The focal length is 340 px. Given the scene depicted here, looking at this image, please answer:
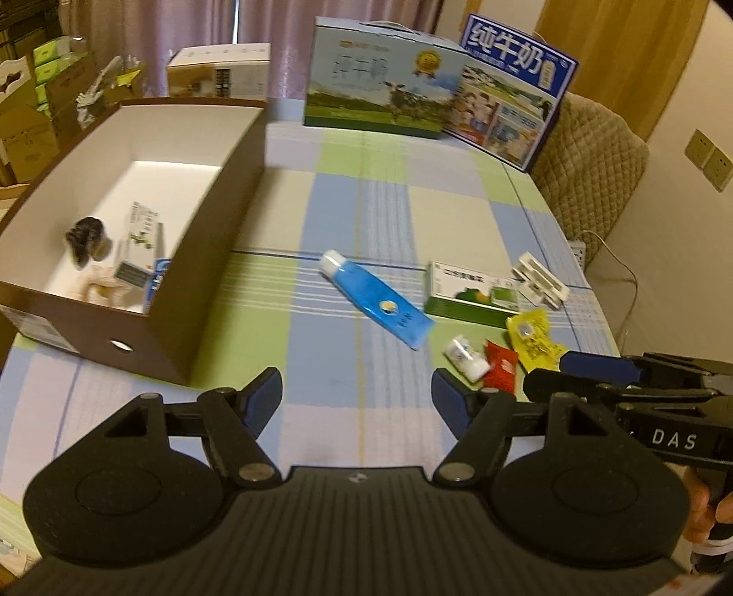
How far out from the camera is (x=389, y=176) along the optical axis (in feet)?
1.642

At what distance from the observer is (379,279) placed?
14.07 inches

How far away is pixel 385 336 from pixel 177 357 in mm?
195

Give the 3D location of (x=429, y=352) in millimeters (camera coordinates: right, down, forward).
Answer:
(71, 61, 330)

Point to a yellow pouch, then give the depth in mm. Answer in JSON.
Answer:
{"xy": [534, 339], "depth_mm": 338}

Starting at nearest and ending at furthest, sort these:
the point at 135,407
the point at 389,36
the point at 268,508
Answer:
the point at 268,508, the point at 135,407, the point at 389,36

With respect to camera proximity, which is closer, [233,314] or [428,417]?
[428,417]

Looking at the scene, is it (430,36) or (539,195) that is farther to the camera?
(539,195)

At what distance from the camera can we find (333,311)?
34.2 cm

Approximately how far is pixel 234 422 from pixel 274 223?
13.77 inches

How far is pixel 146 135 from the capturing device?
392mm

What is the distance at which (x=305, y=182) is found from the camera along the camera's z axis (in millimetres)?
456

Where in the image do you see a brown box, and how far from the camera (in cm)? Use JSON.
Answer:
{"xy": [220, 257], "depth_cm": 32.5}

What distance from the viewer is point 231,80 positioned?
44.9 cm

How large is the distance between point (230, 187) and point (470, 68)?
50.5 centimetres

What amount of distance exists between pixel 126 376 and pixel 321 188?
0.339 metres

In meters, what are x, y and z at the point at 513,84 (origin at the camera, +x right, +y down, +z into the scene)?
(0.286, -0.379, 0.495)

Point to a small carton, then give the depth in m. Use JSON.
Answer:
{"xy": [140, 248], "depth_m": 0.284}

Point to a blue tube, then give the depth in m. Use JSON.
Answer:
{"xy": [380, 303], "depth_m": 0.346}

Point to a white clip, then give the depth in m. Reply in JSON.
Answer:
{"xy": [541, 280], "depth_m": 0.383}

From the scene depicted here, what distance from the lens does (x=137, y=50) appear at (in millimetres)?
999

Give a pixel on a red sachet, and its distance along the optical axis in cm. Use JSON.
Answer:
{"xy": [502, 367], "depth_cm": 30.2}

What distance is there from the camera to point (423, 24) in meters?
1.032
